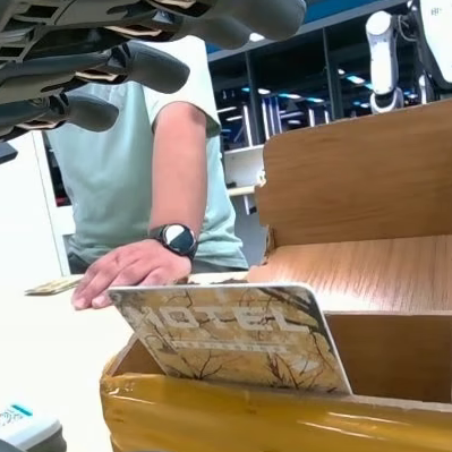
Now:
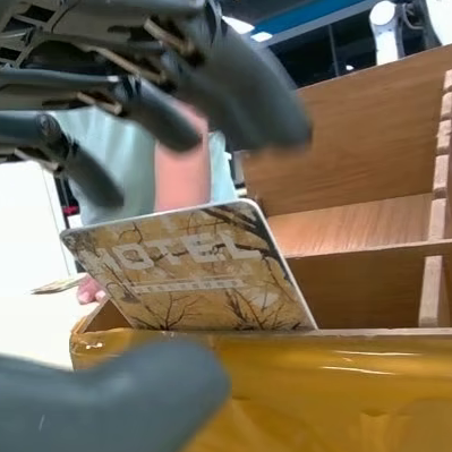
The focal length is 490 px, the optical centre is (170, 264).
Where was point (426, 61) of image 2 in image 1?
[442, 110]
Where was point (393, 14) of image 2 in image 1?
[389, 24]
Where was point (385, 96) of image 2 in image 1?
[401, 141]
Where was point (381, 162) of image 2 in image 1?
[393, 203]
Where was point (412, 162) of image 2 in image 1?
[424, 205]
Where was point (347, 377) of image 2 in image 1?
[381, 445]
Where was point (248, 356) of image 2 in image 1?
[284, 415]
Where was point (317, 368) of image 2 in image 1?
[353, 434]
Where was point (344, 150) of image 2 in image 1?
[358, 188]
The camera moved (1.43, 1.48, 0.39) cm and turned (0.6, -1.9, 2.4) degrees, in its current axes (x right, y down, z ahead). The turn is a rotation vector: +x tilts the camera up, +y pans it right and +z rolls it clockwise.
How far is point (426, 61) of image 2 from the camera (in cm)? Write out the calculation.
In image 1: (442, 110)
Lens distortion: small
Without the rotation = (442, 110) rotated by (-0.6, 1.9, -2.4) degrees = (456, 101)
Disparity in y = 101 - 61 = 40 px
Pixels from centre = 101 - 264 = -163 px
Depth = (focal length × move down - pixels from centre × move ahead) / disparity = (490 × 1.48 - (-163) × 0.39) / 40 = (725.2 - (-63.57)) / 40 = 788.77 / 40 = 19.7 cm
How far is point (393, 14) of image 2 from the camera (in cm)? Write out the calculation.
In image 1: (389, 24)
Lens distortion: small
Without the rotation = (389, 24) rotated by (-0.6, 1.9, -2.4) degrees = (397, 17)
Disparity in x = 397 - 393 = 4 px, too small to triangulate
Depth ≈ 172.9 cm
